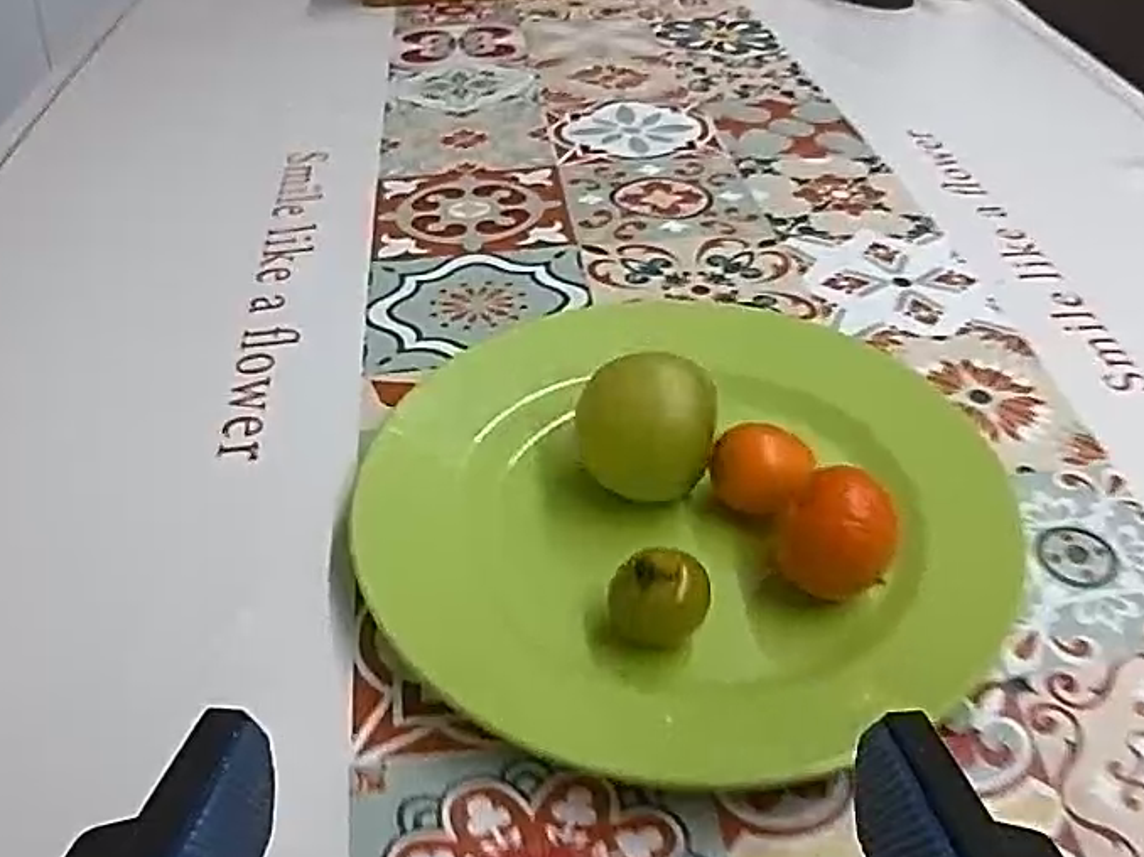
**Question:** Considering true physical size, which is larger: the green plate @ 486,542 or the larger orange @ 832,542?
**Answer:** the green plate

**Question:** For the larger orange @ 832,542, the stationary target, which direction must the green plate @ 486,542 be moved horizontally in the image?
**Answer:** right

**Question:** in the frame, does the small green fruit @ 655,604 sit left or right of the larger orange @ 832,542?
**Answer:** left

